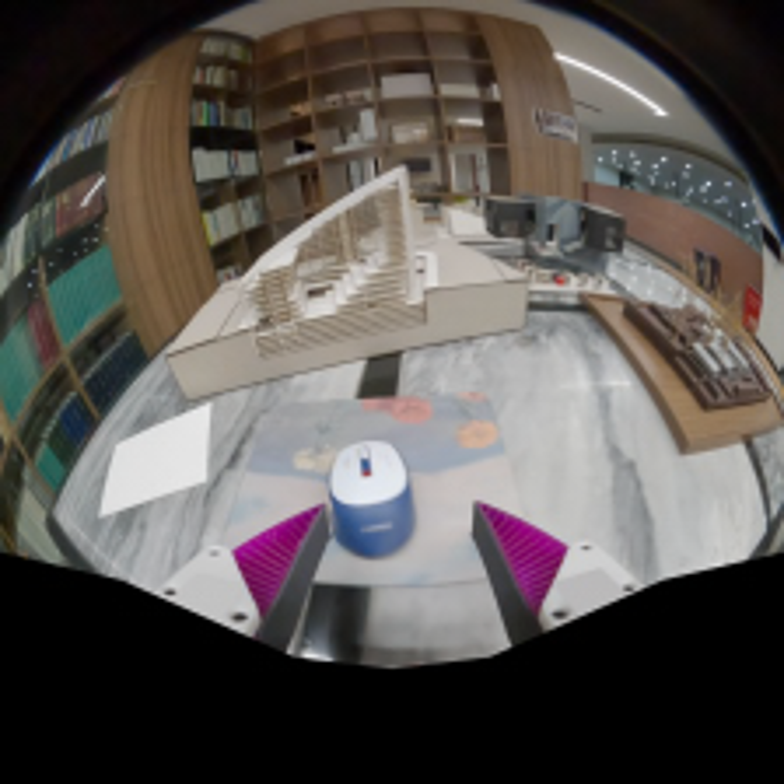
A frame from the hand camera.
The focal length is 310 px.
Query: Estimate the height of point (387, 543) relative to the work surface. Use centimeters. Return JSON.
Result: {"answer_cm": 2.1}
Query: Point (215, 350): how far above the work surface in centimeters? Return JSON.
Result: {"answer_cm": 6.6}
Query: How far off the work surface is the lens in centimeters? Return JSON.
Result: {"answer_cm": 22.6}
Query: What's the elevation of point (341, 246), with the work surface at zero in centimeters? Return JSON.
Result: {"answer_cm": 14.1}
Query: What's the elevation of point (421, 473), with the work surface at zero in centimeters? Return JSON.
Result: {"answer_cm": 0.0}
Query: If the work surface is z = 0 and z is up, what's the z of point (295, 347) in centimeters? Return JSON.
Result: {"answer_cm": 4.1}
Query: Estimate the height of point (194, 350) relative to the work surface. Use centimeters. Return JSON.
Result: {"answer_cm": 7.6}
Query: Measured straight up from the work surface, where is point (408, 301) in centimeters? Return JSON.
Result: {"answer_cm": 7.2}
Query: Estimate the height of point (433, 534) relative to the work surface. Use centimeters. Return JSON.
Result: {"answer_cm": 0.0}
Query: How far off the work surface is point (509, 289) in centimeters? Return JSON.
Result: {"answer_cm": 7.3}
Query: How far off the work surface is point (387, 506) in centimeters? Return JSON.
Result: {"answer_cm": 4.0}
